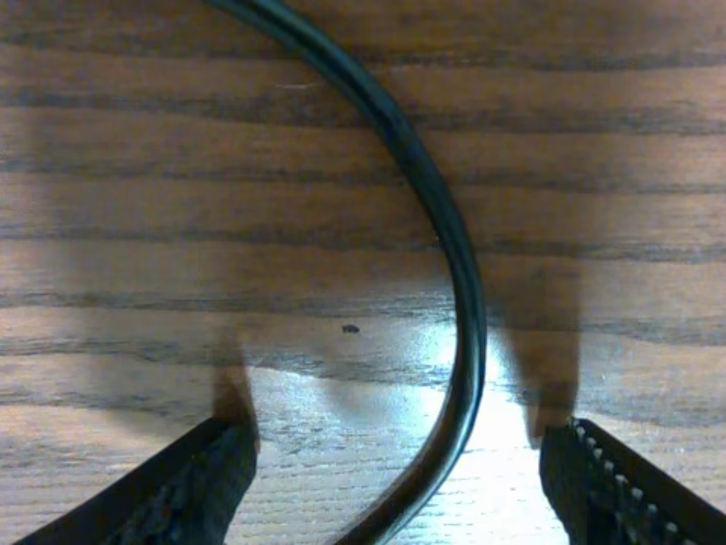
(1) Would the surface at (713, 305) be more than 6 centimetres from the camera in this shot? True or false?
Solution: True
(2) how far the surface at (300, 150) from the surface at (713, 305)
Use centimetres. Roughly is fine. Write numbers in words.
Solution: Eight centimetres
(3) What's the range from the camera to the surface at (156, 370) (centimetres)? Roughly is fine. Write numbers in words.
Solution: Nine centimetres
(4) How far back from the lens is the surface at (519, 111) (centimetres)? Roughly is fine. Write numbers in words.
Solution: Seven centimetres
